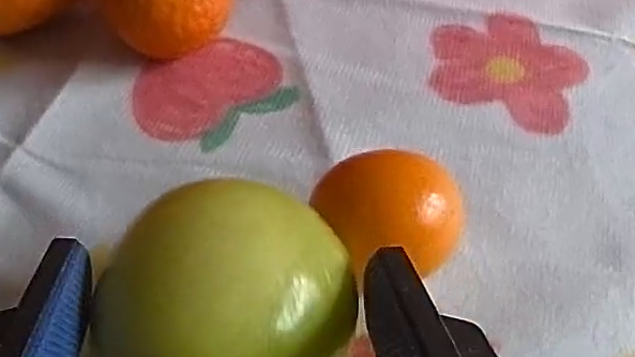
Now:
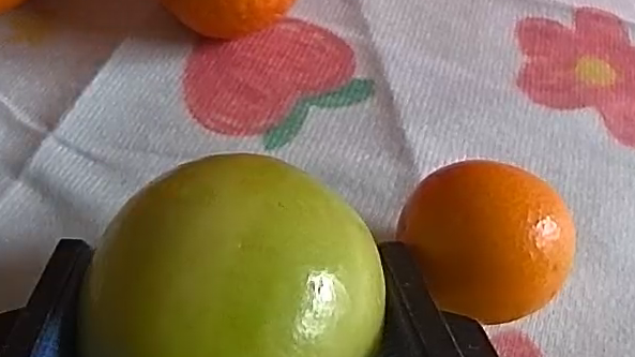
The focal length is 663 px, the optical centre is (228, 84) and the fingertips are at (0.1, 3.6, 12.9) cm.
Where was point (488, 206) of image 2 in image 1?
[382, 186]
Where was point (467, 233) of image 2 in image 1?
[360, 209]
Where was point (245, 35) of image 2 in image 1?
[186, 55]
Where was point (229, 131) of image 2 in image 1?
[171, 137]
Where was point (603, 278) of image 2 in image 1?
[504, 248]
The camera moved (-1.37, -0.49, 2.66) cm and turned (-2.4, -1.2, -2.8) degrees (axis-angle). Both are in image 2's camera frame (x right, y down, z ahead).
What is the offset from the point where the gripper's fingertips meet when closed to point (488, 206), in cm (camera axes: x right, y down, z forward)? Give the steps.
In image 1: (382, 186)
Lens distortion: too large to triangulate
Depth ≈ 11.2 cm
Right of the camera ≈ 4.7 cm
Down from the camera ≈ 2.2 cm
From the fingertips = (right, down, depth) - fingertips = (4.7, 2.2, 11.2) - (0.1, 3.6, 12.9) = (4.6, -1.4, -1.7) cm
Is that point where the fingertips would close? no
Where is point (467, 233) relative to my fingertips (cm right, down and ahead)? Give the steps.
In image 1: (360, 209)
Lens distortion: too large to triangulate
Depth ≈ 11.1 cm
Right of the camera ≈ 4.3 cm
Down from the camera ≈ 2.7 cm
From the fingertips = (right, down, depth) - fingertips = (4.3, 2.7, 11.1) - (0.1, 3.6, 12.9) = (4.2, -0.9, -1.8) cm
Is that point where the fingertips would close? maybe
